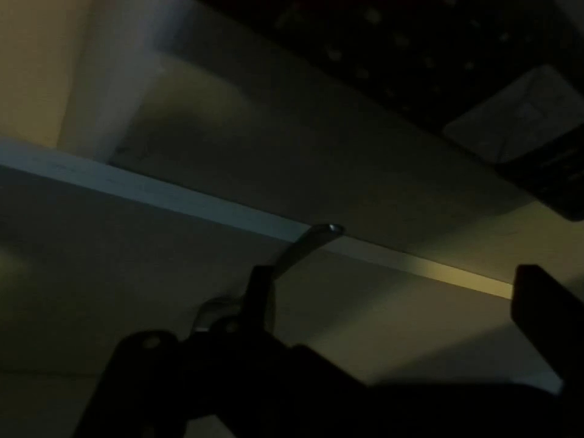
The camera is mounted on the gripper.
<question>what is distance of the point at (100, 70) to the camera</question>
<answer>Approximately 6.0 inches.</answer>
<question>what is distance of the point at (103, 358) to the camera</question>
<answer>Approximately 16.2 inches.</answer>
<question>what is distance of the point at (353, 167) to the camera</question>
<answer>Approximately 7.5 inches.</answer>
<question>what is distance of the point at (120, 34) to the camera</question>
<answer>Approximately 5.4 inches.</answer>
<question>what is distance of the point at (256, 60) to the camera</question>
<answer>Approximately 5.4 inches.</answer>
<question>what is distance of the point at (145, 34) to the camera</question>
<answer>Approximately 5.3 inches.</answer>
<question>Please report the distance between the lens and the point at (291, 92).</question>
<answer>Approximately 5.9 inches.</answer>
